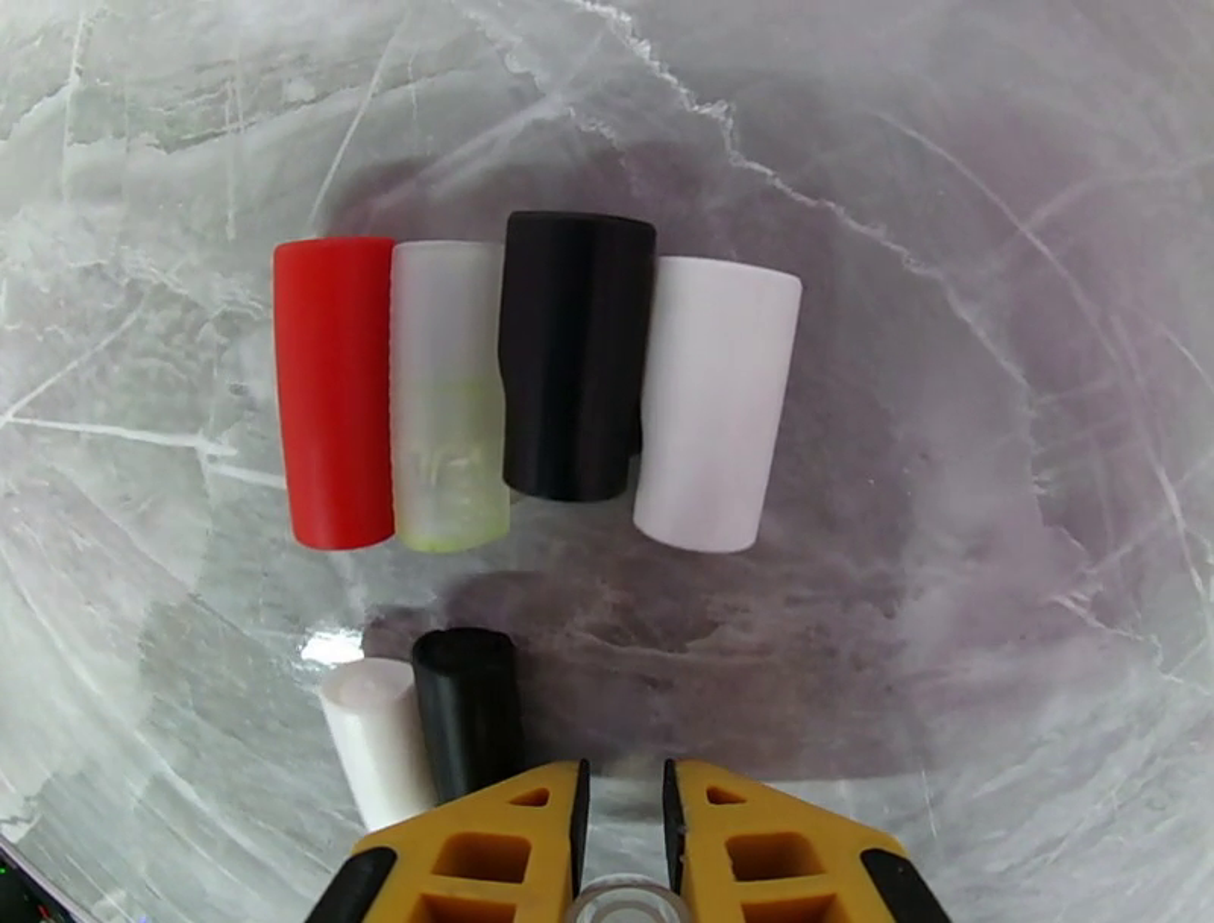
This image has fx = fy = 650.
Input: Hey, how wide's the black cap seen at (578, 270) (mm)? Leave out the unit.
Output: 16
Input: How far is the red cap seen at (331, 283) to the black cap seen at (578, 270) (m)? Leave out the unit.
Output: 0.029
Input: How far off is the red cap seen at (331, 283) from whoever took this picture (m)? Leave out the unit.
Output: 0.066
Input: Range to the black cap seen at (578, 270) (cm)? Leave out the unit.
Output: 6.4
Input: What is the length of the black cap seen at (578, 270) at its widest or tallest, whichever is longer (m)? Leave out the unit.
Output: 0.031
